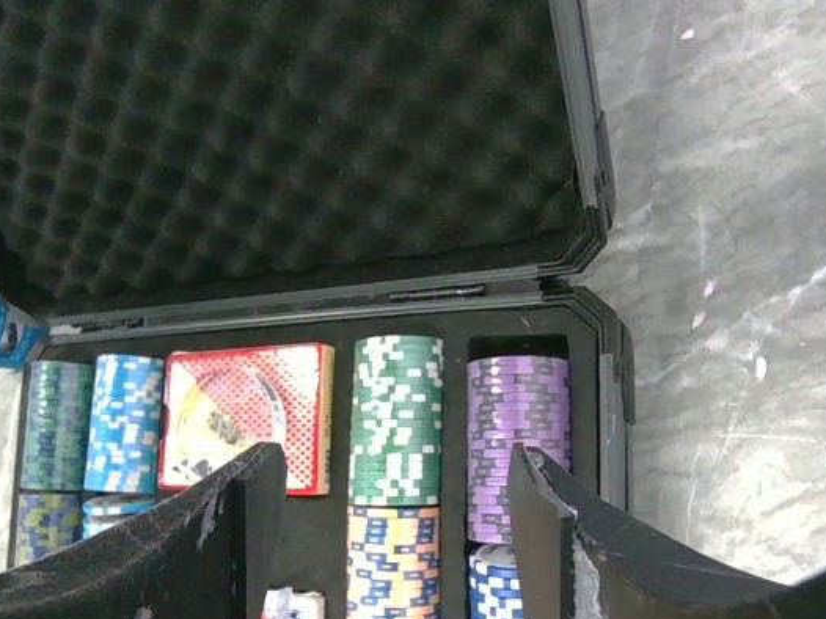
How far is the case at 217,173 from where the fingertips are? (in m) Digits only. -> 0.208
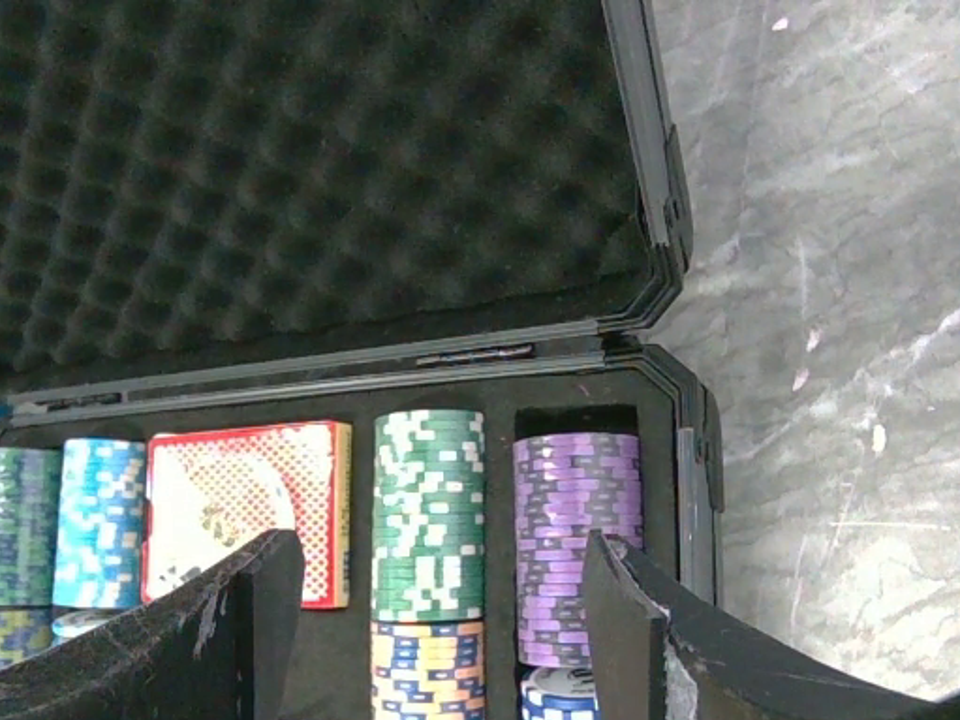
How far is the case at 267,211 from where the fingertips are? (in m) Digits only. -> 0.183
